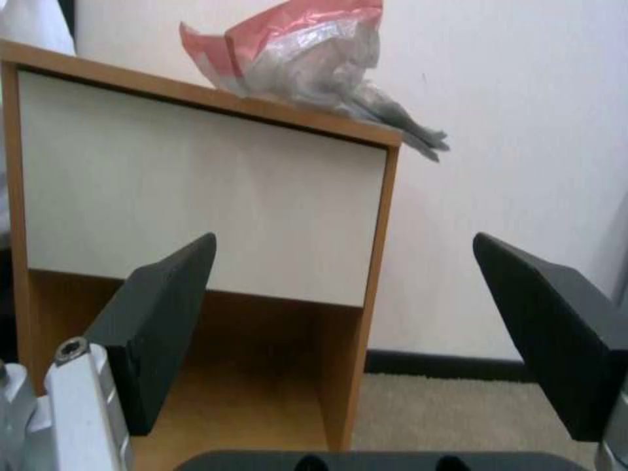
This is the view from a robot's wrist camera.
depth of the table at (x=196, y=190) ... 33.1 centimetres
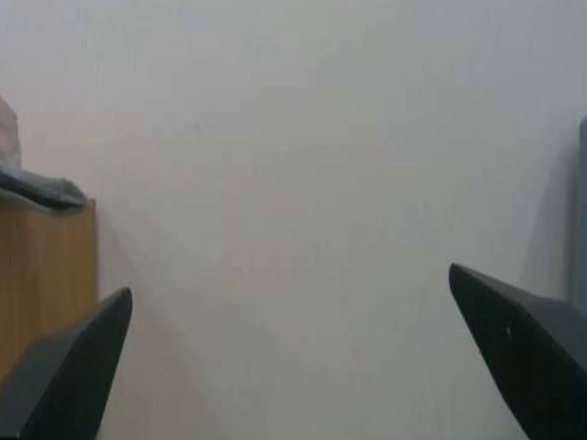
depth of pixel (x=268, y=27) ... 69.1 centimetres
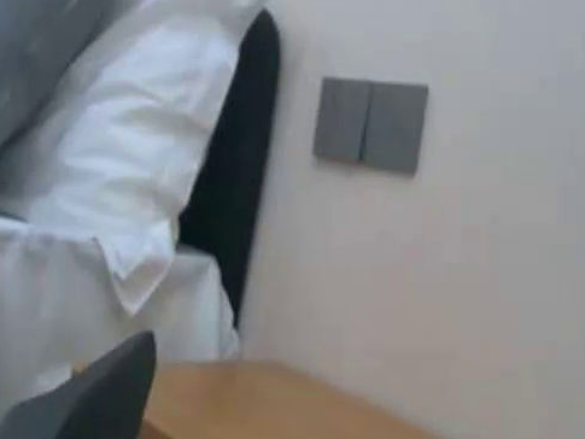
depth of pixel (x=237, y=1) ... 88.0 centimetres
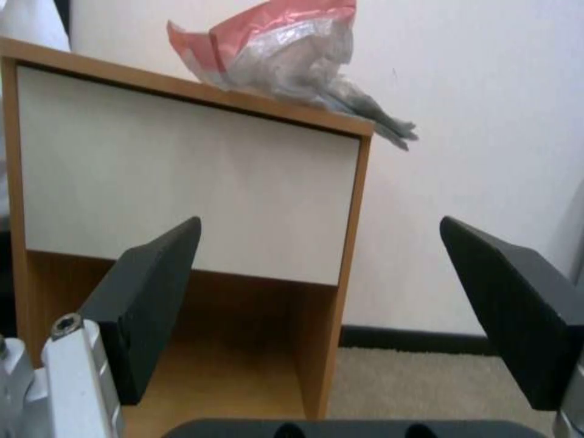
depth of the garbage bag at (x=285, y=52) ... 26.9 centimetres
